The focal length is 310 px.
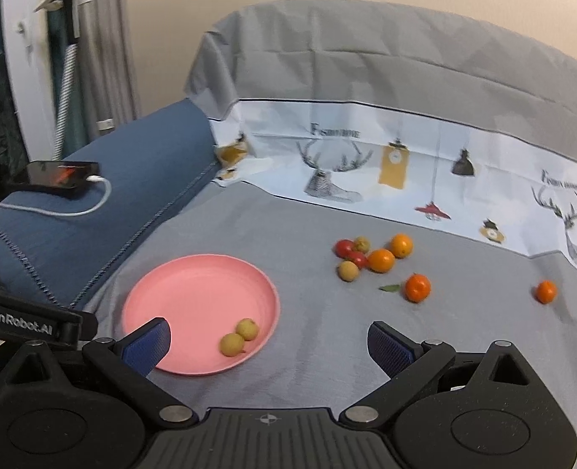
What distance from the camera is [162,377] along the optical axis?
311mm

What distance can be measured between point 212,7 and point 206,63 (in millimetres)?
283

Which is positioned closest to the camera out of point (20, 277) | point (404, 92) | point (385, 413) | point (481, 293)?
point (385, 413)

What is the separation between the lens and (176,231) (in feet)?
1.661

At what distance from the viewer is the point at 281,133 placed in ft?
2.452

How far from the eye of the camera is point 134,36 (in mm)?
882

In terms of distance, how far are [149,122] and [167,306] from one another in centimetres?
40.6

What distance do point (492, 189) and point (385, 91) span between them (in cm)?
33.0

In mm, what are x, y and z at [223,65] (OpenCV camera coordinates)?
(-151, -412, 680)

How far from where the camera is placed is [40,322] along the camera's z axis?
10.2cm

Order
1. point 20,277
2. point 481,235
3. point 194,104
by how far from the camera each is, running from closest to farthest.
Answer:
point 20,277
point 481,235
point 194,104

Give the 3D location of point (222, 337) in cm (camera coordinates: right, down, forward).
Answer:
(-7.8, 12.3, 36.0)

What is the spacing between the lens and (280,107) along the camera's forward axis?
71.1 cm

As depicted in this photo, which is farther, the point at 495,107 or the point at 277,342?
the point at 495,107

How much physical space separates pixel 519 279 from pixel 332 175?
44.7 centimetres

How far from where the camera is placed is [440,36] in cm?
56.4

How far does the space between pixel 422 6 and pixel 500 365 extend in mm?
856

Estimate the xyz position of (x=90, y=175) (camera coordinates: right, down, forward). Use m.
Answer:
(-0.268, -0.083, 0.364)

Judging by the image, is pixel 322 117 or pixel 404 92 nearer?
pixel 404 92

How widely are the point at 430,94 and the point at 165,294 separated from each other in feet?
2.198

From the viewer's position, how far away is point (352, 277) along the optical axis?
45.2 cm

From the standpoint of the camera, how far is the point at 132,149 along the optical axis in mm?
486

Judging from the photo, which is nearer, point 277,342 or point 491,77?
point 277,342
